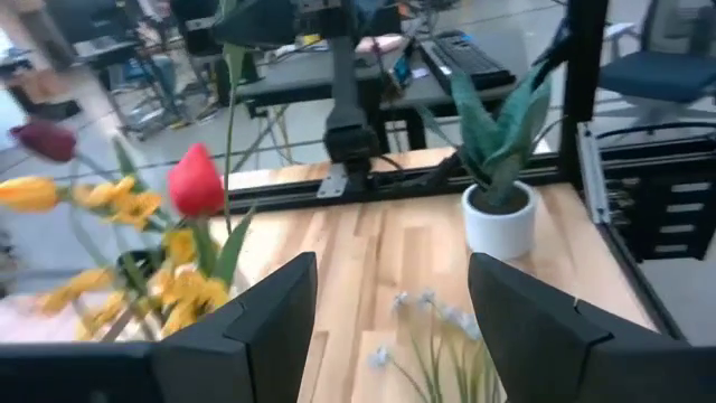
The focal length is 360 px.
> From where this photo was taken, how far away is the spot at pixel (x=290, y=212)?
700mm
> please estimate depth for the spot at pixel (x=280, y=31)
378mm
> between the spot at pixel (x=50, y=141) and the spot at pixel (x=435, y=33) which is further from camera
the spot at pixel (x=435, y=33)
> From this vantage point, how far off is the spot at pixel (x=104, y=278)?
194mm
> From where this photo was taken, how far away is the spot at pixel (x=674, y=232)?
606mm
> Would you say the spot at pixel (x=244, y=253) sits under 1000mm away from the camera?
yes
